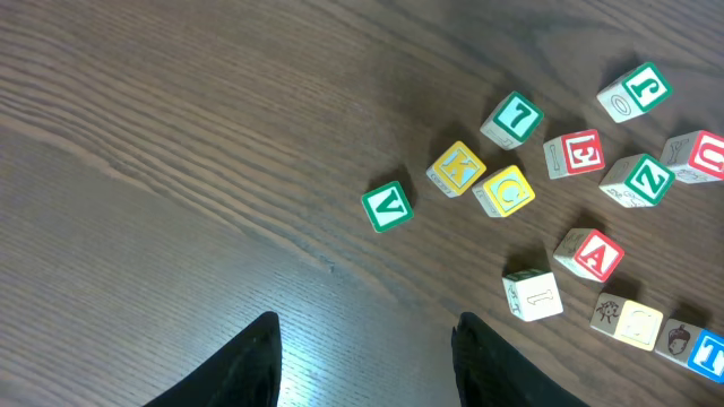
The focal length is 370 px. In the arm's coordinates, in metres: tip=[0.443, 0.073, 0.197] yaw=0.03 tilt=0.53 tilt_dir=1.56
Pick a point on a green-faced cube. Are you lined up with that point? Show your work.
Green-faced cube: pixel (386, 204)
Going straight down, the gripper lands at: (356, 265)
Gap right in the picture ~ 0.020 m
Gap up in the picture ~ 0.047 m
Picture right, in the arm's axes = (cos(yaw), sin(yaw)) = (cos(0.03), sin(0.03)) = (1.000, 0.030)
Picture up, in the arm's axes = (-sin(yaw), cos(yaw)) = (-0.030, 1.000)
Move = gap right * picture right + gap up * picture up = 0.020 * (1.000, 0.030) + 0.047 * (-0.030, 1.000) = (0.019, 0.048) m
New position = tip + move = (0.443, 0.073) + (0.019, 0.048) = (0.462, 0.121) m
Length of the move = sqrt(0.019**2 + 0.048**2) = 0.052 m
Lined up (within 0.02 m)? 0.052 >= 0.02, so no
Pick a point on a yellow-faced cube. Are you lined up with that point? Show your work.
Yellow-faced cube: pixel (456, 170)
Going straight down, the gripper lands at: (356, 265)
Gap right in the picture ~ 0.072 m
Gap up in the picture ~ 0.073 m
Picture right, in the arm's axes = (cos(yaw), sin(yaw)) = (cos(0.03), sin(0.03)) = (1.000, 0.030)
Picture up, in the arm's axes = (-sin(yaw), cos(yaw)) = (-0.030, 1.000)
Move = gap right * picture right + gap up * picture up = 0.072 * (1.000, 0.030) + 0.073 * (-0.030, 1.000) = (0.070, 0.075) m
New position = tip + move = (0.443, 0.073) + (0.070, 0.075) = (0.513, 0.148) m
Length of the move = sqrt(0.070**2 + 0.075**2) = 0.103 m
Lined up (within 0.02 m)? 0.103 >= 0.02, so no
